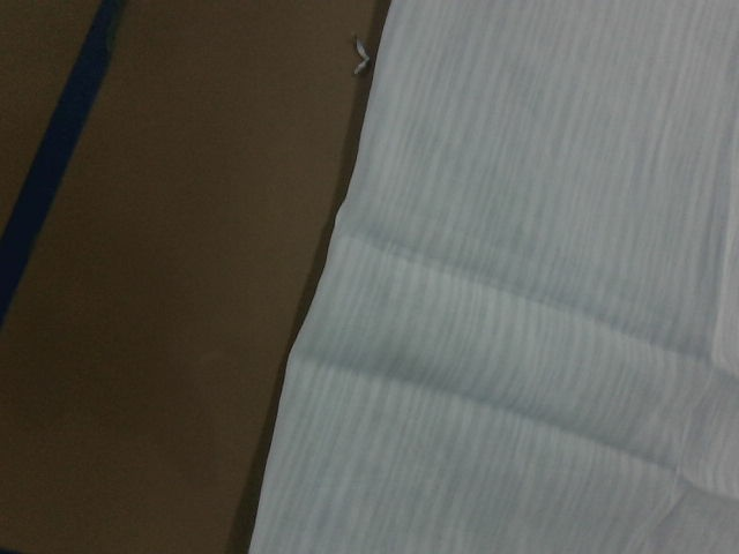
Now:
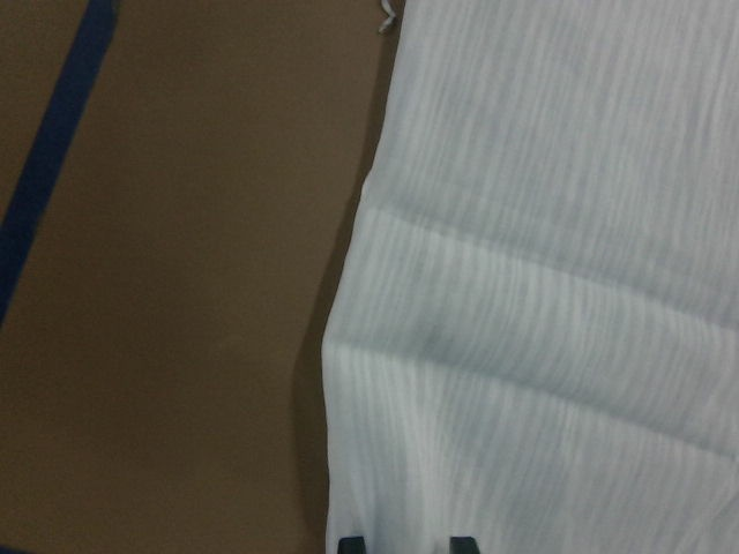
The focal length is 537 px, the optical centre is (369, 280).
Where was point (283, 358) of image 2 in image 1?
[259, 373]
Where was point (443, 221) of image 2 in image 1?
[411, 248]
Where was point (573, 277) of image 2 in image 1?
[529, 302]
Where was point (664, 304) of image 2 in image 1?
[612, 327]
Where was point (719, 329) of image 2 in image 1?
[662, 351]
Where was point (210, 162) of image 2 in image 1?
[195, 190]
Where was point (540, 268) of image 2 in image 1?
[499, 293]
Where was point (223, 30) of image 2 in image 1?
[210, 69]
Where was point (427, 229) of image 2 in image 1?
[395, 255]
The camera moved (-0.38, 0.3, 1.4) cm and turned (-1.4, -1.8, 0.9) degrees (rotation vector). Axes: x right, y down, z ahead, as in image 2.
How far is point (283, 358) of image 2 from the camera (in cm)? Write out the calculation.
In image 1: (259, 373)
Lens distortion: small
Without the rotation = (259, 373) rotated by (1.4, 1.8, -0.9) degrees = (278, 361)
Disparity in x = 278 - 283 = -5 px, too small to triangulate
Depth ≈ 16.2 cm
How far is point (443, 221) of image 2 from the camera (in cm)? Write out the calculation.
In image 1: (411, 248)
Lens distortion: small
Without the rotation = (411, 248) rotated by (1.4, 1.8, -0.9) degrees = (427, 234)
Disparity in x = 427 - 443 = -16 px
Pixels from centre = 427 - 369 = 58 px
Depth = (focal length · move right - pixels from centre · move ahead) / disparity = (537 · (-0.38) - 58 · 1.4) / (-16) = (-204.06 - 81.2) / (-16) = -285.26 / (-16) = 17.8 cm
